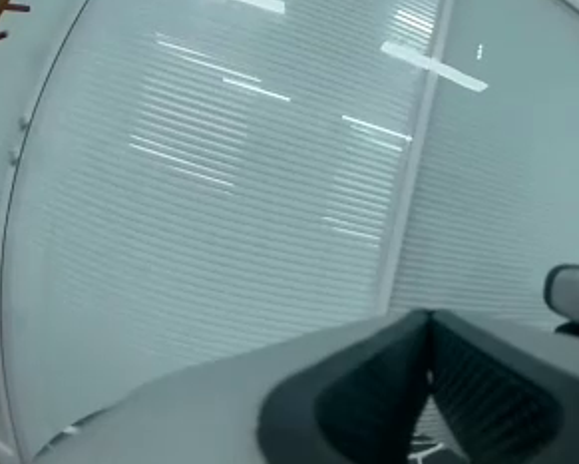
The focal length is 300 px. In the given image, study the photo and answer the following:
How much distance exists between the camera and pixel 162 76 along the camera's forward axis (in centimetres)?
84.3

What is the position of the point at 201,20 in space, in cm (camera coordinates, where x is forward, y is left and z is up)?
(82.5, 31.4, 61.3)

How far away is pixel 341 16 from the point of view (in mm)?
809

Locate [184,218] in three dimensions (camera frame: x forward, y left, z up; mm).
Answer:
(876, 290, 33)

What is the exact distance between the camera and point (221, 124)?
0.852 m

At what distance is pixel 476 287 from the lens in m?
0.878

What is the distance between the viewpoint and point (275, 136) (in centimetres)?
85.0

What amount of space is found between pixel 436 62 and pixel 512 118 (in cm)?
36.5

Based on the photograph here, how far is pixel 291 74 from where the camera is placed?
0.832 metres

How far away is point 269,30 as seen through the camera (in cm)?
82.2

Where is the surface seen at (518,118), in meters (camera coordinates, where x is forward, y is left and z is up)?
(0.817, -0.814, 0.401)

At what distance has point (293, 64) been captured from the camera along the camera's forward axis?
83.0 cm

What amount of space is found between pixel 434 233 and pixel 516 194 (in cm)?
36.6

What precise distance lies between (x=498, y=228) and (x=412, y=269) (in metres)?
0.351

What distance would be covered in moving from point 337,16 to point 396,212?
2.169 ft

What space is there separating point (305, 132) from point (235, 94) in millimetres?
230

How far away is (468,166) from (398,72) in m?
0.394

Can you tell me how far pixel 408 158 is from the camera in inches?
33.12
